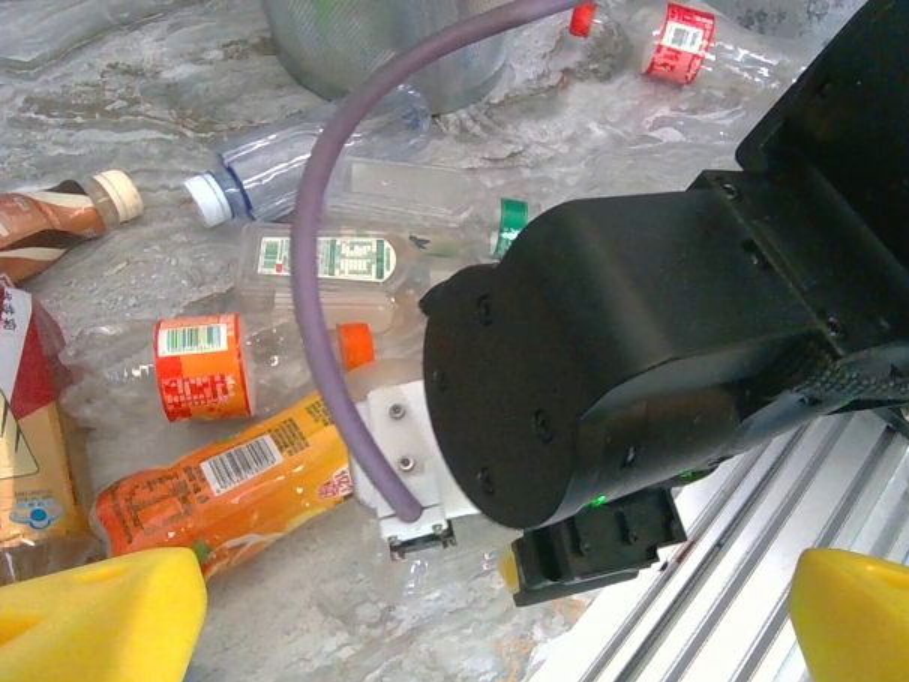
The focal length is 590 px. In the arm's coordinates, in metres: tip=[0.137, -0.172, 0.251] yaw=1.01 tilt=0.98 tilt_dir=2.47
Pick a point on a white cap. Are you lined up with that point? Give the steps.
White cap: pixel (207, 195)
Where the gripper would land, going straight down: (422, 661)
Error right in the image ≈ -0.153 m
Error up in the image ≈ 0.261 m
Image right, in the arm's axes = (cos(yaw), sin(yaw)) = (cos(1.01), sin(1.01)) = (0.532, 0.847)
Image up, in the arm's axes = (-sin(yaw), cos(yaw)) = (-0.847, 0.532)
Move = error right · image right + error up · image up = -0.153 · (0.532, 0.847) + 0.261 · (-0.847, 0.532) = (-0.302, 0.009) m
Target = tip + move = (0.137, -0.172) + (-0.302, 0.009) = (-0.165, -0.163) m
Length of the move = √((-0.302)² + 0.009²) = 0.302 m
Lined up (within 0.02 m)? 0.302 ≥ 0.02, so no
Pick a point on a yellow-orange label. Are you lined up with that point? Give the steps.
Yellow-orange label: pixel (201, 373)
Where the gripper would land, going straight down: (422, 661)
Error right in the image ≈ -0.122 m
Error up in the image ≈ 0.127 m
Image right, in the arm's axes = (cos(yaw), sin(yaw)) = (cos(1.01), sin(1.01)) = (0.532, 0.847)
Image up, in the arm's axes = (-sin(yaw), cos(yaw)) = (-0.847, 0.532)
Move = error right · image right + error up · image up = -0.122 · (0.532, 0.847) + 0.127 · (-0.847, 0.532) = (-0.172, -0.036) m
Target = tip + move = (0.137, -0.172) + (-0.172, -0.036) = (-0.035, -0.208) m
Length of the move = √((-0.172)² + (-0.036)²) = 0.176 m
Lined up (within 0.02 m)? 0.176 ≥ 0.02, so no
